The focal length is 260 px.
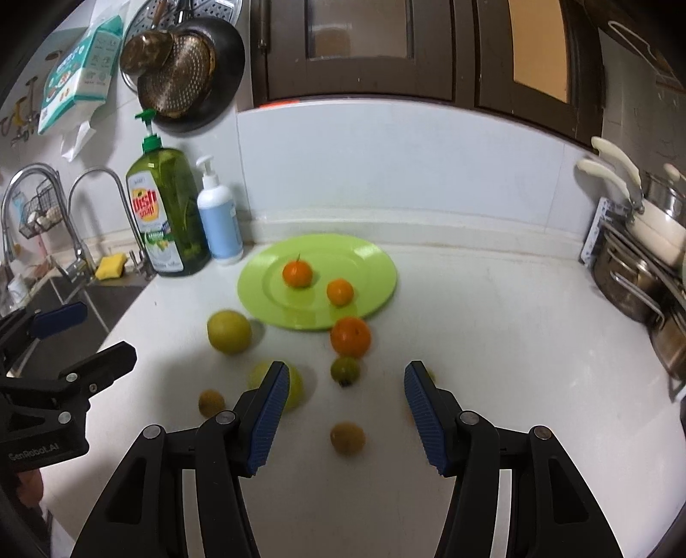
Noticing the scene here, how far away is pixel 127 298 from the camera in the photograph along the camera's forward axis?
380mm

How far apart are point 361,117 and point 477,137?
7.53 inches

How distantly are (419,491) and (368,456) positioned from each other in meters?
0.053

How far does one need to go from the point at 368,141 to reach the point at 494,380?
374 mm

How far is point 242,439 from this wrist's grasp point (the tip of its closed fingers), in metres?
0.070

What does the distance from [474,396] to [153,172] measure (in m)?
0.497

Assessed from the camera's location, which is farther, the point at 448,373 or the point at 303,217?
the point at 303,217

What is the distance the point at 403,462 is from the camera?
18.3cm

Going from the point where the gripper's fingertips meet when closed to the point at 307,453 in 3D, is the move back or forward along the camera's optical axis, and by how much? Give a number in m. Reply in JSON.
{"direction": "forward", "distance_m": 0.063}

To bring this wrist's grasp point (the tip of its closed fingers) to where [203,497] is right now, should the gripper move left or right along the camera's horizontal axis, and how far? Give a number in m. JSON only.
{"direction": "left", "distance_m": 0.035}

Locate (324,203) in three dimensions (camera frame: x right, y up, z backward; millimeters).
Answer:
(-38, 158, -438)

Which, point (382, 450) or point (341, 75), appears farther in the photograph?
point (341, 75)

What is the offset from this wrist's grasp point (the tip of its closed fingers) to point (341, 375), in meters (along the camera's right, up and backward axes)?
(-0.006, -0.037, -0.105)

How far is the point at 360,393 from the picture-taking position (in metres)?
0.239

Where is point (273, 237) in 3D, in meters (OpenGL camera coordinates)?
(-0.134, 0.106, -0.467)

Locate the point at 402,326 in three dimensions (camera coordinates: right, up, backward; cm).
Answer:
(6.6, -3.7, -30.8)

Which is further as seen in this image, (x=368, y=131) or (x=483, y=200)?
(x=483, y=200)

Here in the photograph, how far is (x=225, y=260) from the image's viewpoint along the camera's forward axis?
40.9 cm

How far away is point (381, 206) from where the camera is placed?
0.436 meters

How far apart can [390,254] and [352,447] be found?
0.320 meters

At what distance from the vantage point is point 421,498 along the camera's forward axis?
0.156 m

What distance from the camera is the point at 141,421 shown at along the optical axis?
0.636 feet

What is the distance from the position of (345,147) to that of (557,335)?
0.423 metres

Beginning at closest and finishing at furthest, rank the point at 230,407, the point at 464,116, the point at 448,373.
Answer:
the point at 230,407
the point at 448,373
the point at 464,116

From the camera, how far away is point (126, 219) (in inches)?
17.95

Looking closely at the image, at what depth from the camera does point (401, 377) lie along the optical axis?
0.252 m

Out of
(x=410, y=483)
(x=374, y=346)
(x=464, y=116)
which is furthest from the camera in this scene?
(x=464, y=116)
